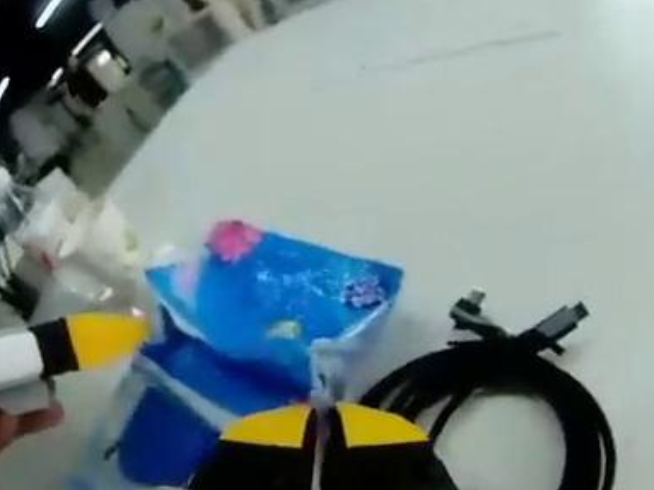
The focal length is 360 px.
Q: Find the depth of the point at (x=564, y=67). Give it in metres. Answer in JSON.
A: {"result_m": 0.237}
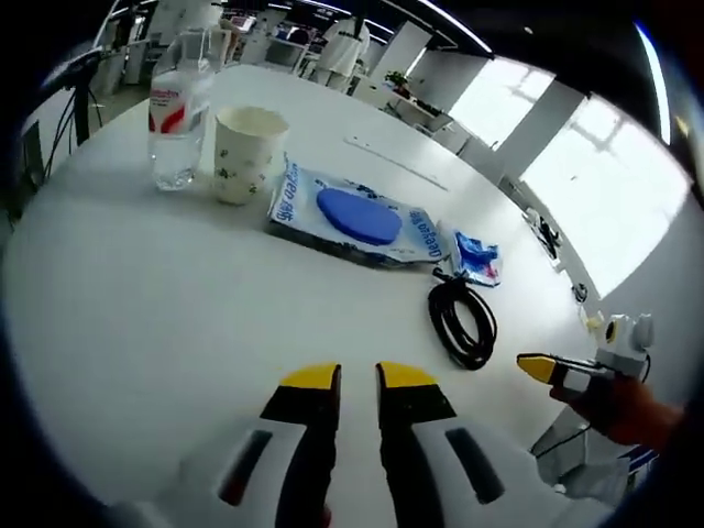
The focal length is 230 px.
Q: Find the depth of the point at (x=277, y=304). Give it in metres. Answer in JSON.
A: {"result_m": 0.164}
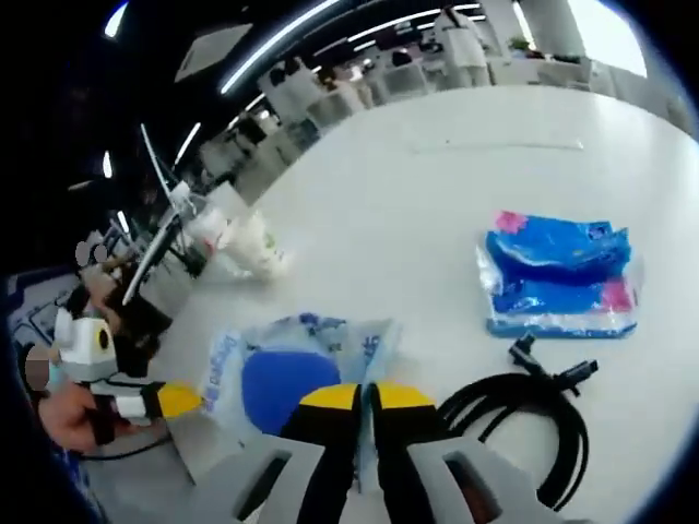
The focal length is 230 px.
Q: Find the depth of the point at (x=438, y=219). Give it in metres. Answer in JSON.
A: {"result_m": 0.223}
